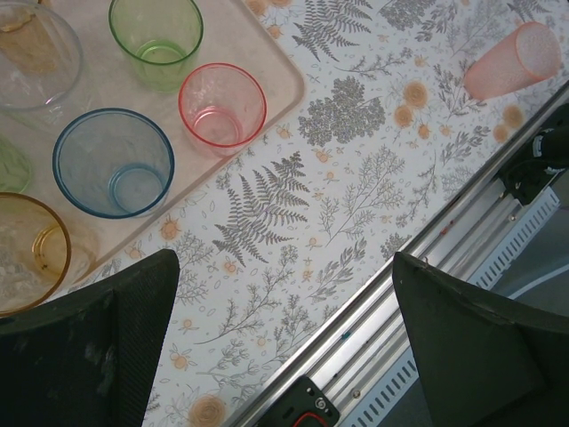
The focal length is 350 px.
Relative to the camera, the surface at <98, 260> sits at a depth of 37.1 cm.
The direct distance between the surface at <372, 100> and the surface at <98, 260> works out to 39.9 cm.
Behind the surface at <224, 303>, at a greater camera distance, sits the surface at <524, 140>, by 14.8 cm.
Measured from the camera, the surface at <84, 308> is 8.3 cm away.
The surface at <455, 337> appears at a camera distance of 9.3 cm.
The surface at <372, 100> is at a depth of 48.3 cm.
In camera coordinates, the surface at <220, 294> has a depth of 40.5 cm.
